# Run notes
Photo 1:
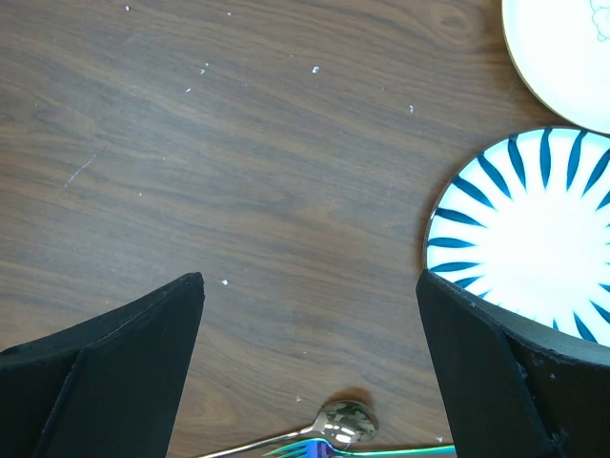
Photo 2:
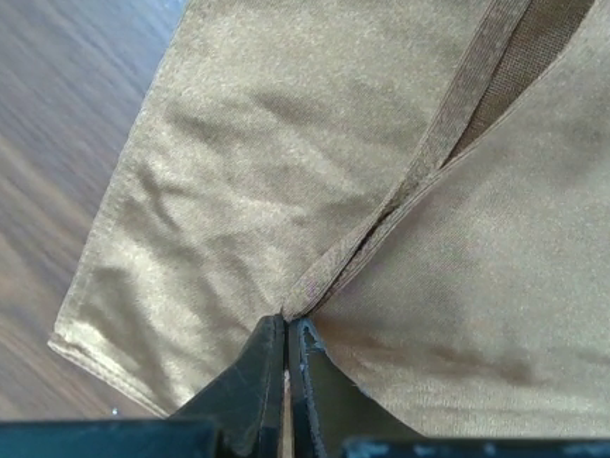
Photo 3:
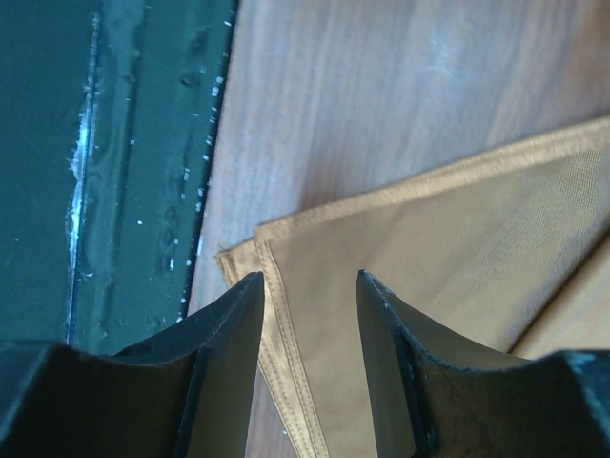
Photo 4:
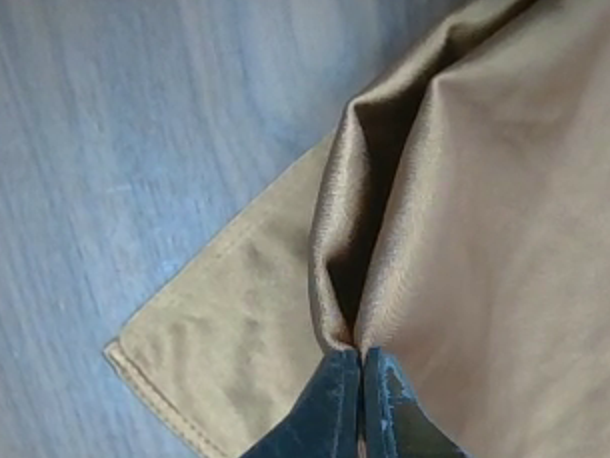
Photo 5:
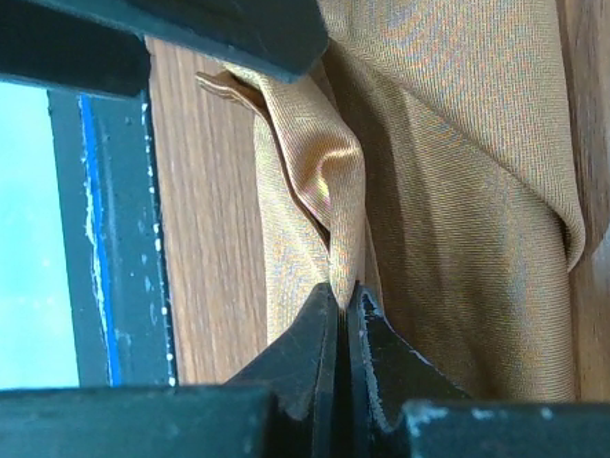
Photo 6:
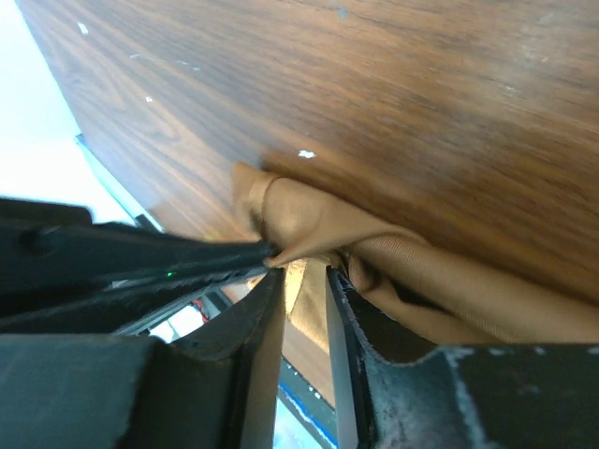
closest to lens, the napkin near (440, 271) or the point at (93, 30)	the napkin near (440, 271)
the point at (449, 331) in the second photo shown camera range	175 mm
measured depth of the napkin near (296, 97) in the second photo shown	162 mm
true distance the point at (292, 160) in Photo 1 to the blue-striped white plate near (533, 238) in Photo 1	212 mm
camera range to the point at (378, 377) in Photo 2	192 mm
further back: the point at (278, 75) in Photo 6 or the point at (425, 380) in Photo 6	the point at (278, 75) in Photo 6
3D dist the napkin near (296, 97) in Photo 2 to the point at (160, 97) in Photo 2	45 mm
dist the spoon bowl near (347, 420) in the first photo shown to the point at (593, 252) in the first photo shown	246 mm
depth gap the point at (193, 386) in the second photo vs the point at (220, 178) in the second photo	44 mm
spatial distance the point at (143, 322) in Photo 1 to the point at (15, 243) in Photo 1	320 mm
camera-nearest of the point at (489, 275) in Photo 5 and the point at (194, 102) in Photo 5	the point at (489, 275) in Photo 5
